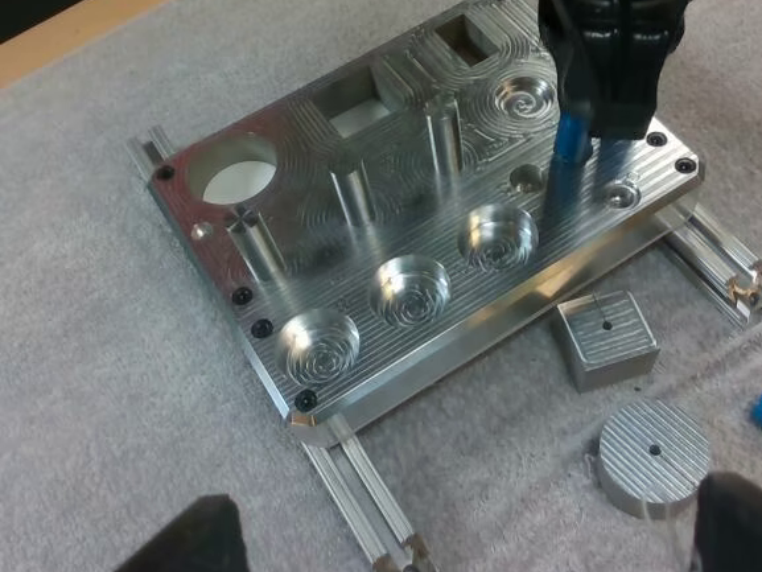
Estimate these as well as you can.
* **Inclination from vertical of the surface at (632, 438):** 88 degrees
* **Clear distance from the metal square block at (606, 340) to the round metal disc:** 2.1 cm
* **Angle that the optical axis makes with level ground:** 58 degrees
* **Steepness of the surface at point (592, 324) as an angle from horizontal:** 2 degrees
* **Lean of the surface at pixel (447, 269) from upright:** 88 degrees
